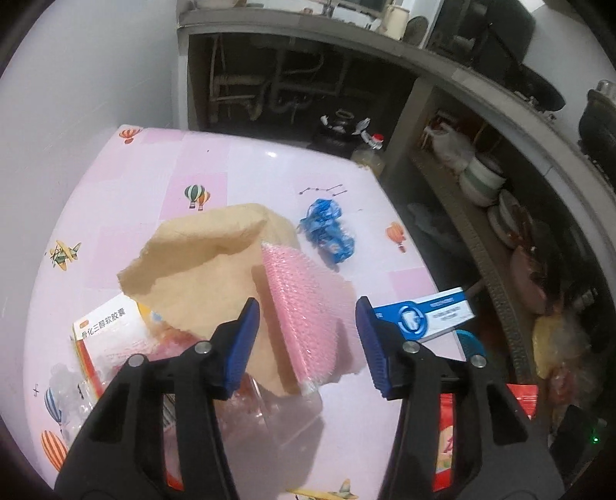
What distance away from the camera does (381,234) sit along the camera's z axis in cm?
33.2

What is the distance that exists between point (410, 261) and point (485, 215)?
62.3 centimetres

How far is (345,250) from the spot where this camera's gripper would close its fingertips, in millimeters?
144

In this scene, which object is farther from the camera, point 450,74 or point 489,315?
point 489,315

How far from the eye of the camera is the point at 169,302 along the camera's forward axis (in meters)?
0.117

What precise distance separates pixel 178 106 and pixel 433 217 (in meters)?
1.363

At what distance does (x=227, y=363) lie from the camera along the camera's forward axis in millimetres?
69

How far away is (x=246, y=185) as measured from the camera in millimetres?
330

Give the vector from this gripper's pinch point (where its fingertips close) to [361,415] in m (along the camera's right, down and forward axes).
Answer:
(0.050, 0.128, 0.048)

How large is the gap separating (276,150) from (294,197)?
0.128 metres

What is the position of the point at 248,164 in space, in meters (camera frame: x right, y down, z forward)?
(-0.100, -0.131, 0.363)

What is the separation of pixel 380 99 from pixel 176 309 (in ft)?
4.933

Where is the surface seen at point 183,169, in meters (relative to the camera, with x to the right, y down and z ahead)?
(-0.199, -0.119, 0.324)

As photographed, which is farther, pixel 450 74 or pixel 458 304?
pixel 450 74

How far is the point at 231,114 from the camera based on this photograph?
1300 millimetres

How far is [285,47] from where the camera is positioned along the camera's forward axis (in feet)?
2.522

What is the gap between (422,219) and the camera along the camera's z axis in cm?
111.2

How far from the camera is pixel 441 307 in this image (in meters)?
0.234

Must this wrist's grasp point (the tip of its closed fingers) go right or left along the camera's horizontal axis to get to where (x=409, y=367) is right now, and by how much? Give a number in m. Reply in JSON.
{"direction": "right", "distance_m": 0.033}

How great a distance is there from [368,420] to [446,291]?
0.569ft

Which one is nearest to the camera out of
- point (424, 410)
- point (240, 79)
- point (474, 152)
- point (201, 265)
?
point (424, 410)

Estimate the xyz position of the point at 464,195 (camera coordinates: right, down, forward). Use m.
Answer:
(0.564, -0.179, 0.718)

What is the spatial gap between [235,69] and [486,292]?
1.617m

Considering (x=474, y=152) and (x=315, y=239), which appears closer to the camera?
(x=315, y=239)

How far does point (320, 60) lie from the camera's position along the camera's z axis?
96.3 centimetres

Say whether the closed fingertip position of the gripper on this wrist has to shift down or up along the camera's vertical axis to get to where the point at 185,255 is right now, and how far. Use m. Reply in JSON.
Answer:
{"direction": "up", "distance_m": 0.028}

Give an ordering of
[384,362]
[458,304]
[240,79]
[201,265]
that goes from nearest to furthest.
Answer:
[384,362], [201,265], [458,304], [240,79]
